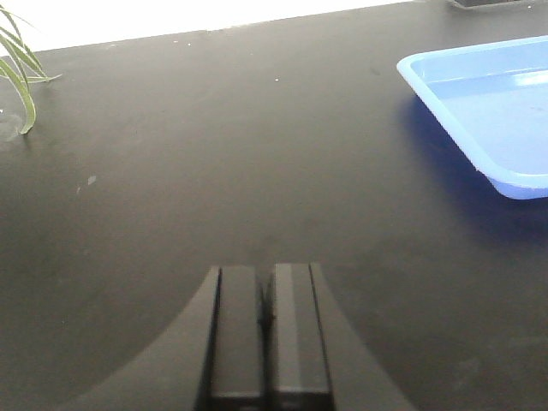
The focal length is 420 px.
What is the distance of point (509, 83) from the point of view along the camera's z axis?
0.45m

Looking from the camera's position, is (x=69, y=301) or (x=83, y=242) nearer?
(x=69, y=301)

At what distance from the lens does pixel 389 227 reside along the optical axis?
0.31 m

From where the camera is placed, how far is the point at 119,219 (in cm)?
35.6

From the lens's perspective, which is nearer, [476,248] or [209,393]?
[209,393]

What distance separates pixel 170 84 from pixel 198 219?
315 mm

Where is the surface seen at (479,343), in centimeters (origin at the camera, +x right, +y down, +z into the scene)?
(11.4, 8.4, 22.7)

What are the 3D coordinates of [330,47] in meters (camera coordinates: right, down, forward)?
(0.096, -0.209, 0.629)

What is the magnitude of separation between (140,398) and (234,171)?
0.33 meters

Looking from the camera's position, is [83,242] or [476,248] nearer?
[476,248]

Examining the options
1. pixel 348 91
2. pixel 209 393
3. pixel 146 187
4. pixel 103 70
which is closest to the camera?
pixel 209 393

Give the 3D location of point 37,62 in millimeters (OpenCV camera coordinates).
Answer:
(-362, -197, 668)

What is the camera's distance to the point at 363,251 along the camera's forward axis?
0.29 meters

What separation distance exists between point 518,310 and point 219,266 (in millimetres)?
183

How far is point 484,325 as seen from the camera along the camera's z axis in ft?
0.77

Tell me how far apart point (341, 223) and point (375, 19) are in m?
0.52

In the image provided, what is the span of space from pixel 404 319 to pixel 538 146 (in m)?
0.22

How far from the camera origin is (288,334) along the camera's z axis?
0.08m

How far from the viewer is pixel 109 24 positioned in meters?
0.79

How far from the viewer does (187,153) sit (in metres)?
0.43

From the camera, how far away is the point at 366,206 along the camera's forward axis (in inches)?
12.91

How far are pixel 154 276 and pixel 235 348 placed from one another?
0.750 ft

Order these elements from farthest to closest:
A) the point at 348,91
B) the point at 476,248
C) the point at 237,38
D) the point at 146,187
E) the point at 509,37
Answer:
the point at 237,38 > the point at 509,37 > the point at 348,91 > the point at 146,187 > the point at 476,248
